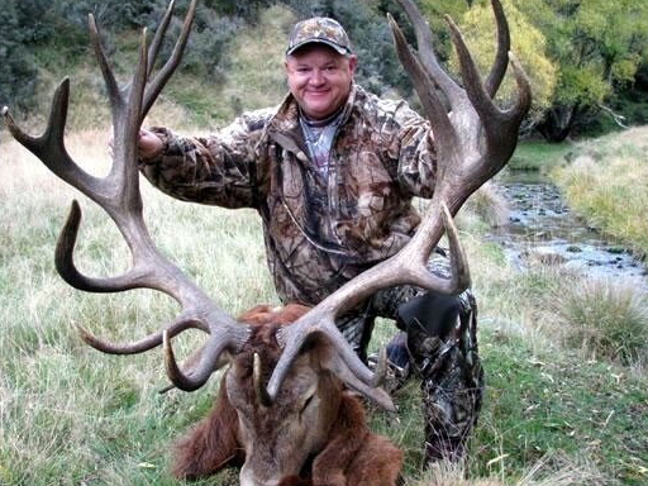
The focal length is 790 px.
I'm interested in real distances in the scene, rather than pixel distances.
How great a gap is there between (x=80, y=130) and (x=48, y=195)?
11030 millimetres

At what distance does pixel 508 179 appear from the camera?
2363cm

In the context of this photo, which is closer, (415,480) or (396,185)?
(415,480)

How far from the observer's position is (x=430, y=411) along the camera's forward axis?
4053mm

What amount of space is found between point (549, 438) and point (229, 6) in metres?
31.0

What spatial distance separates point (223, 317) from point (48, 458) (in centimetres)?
113

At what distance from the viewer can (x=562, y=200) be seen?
60.7 feet

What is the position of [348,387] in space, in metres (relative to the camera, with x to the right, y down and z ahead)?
(0.11, 0.65, 3.53)

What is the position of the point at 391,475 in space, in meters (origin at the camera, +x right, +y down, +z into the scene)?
(0.30, 1.01, 3.45)

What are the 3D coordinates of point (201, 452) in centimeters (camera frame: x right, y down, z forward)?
(-55, 95, 361)

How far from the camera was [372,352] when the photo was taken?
5.35 meters

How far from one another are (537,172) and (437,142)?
24050mm

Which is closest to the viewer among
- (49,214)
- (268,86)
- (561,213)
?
(49,214)

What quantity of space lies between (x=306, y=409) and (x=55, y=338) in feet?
8.89

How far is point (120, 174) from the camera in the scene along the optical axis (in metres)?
3.81

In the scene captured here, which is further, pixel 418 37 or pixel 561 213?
pixel 561 213

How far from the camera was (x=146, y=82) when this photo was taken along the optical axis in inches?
149

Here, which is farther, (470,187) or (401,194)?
(401,194)

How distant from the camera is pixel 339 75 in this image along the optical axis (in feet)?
14.5

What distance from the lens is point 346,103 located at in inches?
177

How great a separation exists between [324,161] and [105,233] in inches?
198

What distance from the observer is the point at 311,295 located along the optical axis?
469 cm

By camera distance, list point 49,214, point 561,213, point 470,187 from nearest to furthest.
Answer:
point 470,187, point 49,214, point 561,213
